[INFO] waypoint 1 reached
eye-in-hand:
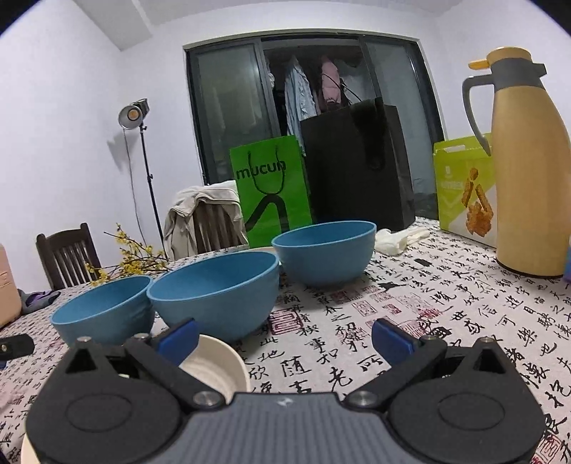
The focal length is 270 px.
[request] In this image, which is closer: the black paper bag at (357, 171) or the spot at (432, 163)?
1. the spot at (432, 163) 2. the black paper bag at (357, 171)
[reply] 2. the black paper bag at (357, 171)
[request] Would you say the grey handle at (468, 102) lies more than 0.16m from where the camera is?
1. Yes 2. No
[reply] 1. Yes
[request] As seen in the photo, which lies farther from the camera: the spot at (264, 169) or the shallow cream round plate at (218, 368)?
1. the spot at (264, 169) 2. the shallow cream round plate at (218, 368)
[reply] 1. the spot at (264, 169)
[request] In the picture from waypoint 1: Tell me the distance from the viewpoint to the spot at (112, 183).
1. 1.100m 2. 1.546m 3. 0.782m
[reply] 2. 1.546m
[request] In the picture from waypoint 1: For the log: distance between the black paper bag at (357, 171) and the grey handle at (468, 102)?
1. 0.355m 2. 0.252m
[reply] 1. 0.355m
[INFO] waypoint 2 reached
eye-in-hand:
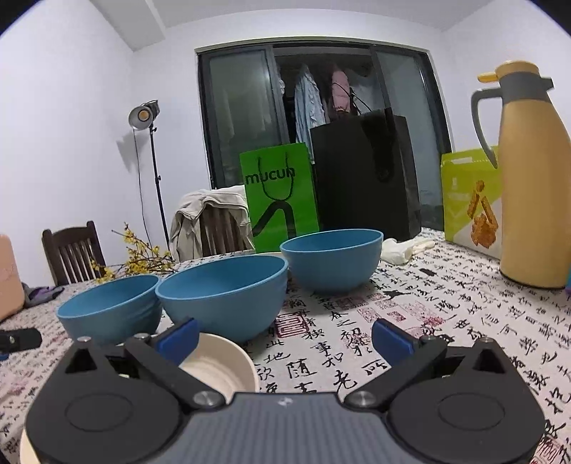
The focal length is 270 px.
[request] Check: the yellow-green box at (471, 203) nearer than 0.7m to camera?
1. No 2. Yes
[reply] 2. Yes
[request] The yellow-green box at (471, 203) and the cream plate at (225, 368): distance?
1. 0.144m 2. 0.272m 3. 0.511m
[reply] 3. 0.511m
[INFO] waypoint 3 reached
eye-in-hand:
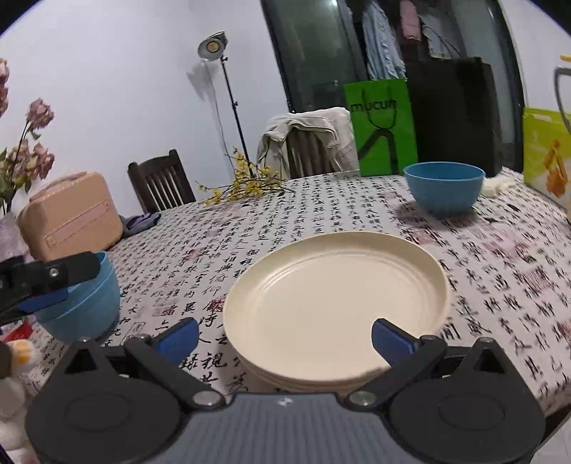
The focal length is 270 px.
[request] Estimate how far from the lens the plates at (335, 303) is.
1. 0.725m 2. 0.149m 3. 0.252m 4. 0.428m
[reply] 3. 0.252m
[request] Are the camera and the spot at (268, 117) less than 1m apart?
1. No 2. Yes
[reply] 1. No
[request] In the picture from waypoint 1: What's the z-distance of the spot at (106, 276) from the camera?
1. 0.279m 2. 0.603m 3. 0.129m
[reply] 2. 0.603m
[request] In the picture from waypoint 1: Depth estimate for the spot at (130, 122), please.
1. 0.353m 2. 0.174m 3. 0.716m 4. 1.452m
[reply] 4. 1.452m
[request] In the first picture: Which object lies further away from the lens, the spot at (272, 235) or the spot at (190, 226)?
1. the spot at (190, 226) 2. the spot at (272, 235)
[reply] 1. the spot at (190, 226)
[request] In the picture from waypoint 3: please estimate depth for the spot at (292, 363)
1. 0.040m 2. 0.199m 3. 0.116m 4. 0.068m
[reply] 2. 0.199m
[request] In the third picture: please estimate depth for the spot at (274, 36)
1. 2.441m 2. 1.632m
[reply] 2. 1.632m
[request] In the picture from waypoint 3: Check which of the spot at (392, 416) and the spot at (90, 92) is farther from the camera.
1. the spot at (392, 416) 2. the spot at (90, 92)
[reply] 2. the spot at (90, 92)
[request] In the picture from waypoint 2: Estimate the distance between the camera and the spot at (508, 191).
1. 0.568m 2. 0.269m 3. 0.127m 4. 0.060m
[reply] 2. 0.269m
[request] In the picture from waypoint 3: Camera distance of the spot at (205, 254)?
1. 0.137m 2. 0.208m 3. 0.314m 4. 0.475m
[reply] 4. 0.475m
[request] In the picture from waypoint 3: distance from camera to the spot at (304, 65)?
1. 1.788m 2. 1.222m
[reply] 1. 1.788m
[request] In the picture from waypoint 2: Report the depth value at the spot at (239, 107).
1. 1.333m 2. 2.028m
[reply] 2. 2.028m
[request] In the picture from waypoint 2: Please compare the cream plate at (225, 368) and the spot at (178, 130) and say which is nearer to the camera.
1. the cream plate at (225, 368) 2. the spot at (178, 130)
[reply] 1. the cream plate at (225, 368)
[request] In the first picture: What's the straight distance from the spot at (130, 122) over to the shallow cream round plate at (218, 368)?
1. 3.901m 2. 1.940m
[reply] 2. 1.940m
